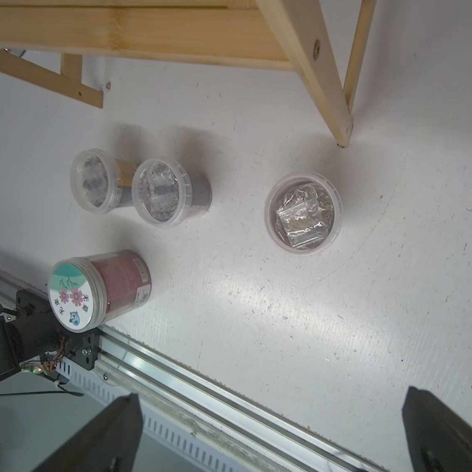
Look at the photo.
TCP to the lid at (76, 288) along tool axis: 20 centimeters
L/R of the lid at (76, 288) w.r.t. gripper: left
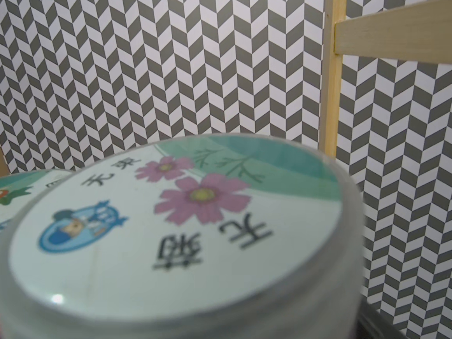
L/R of the flowered lid at (108, 225) w.r.t. gripper: left
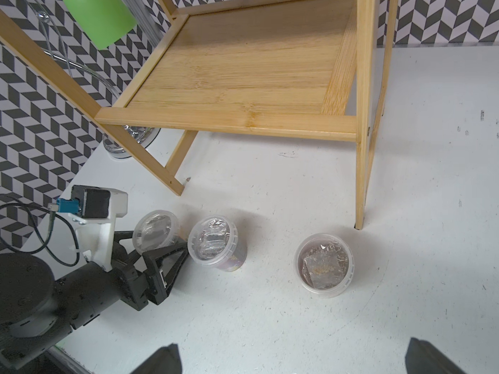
L/R of the lid at (156, 229) w.r.t. gripper: left
